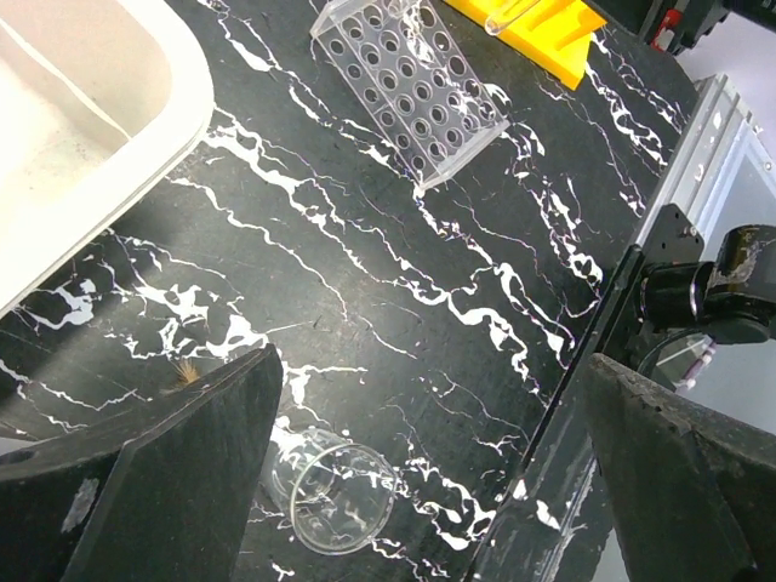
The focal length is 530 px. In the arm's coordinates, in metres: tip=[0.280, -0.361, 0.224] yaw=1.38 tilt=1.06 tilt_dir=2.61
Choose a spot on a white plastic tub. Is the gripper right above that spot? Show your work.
White plastic tub: at (72, 93)
Going straight down, the gripper lands at: (259, 349)
Gap right in the image ≈ -0.102 m
Gap up in the image ≈ 0.122 m
Image right, in the arm's axes = (cos(yaw), sin(yaw)) = (cos(1.38), sin(1.38)) = (0.190, 0.982)
Image up, in the arm's axes = (-sin(yaw), cos(yaw)) = (-0.982, 0.190)
Move = gap right × image right + gap up × image up = -0.102 × (0.190, 0.982) + 0.122 × (-0.982, 0.190) = (-0.139, -0.077) m
Target = tip + move = (0.280, -0.361) + (-0.139, -0.077) = (0.141, -0.438) m
Length of the move = √((-0.139)² + (-0.077)²) = 0.159 m
Lined up (within 0.02 m)? 0.159 ≥ 0.02, so no
